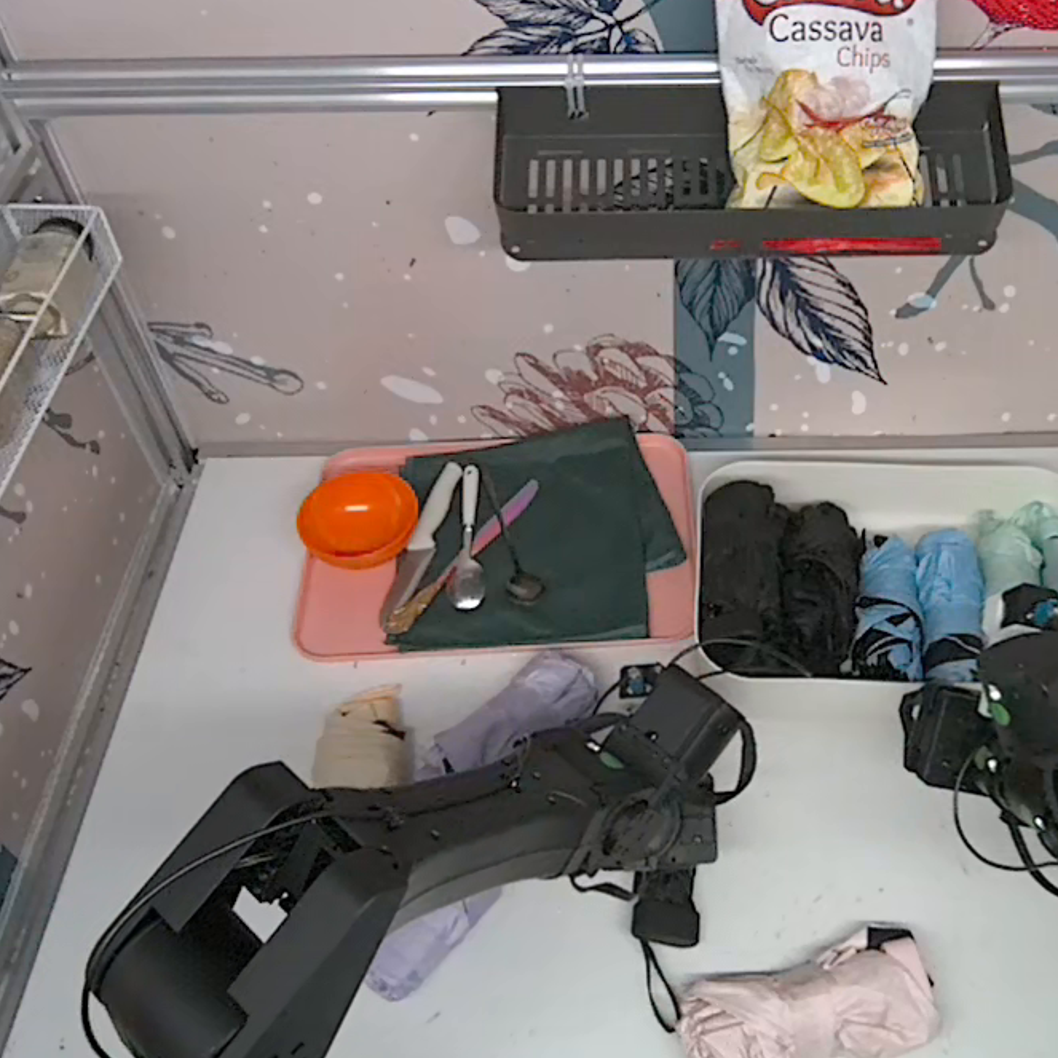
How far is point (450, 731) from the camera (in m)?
0.978
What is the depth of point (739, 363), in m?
1.223
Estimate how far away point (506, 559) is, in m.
1.128
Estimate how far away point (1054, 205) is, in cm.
109.7
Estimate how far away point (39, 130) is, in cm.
96.9
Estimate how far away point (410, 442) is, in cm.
125.9
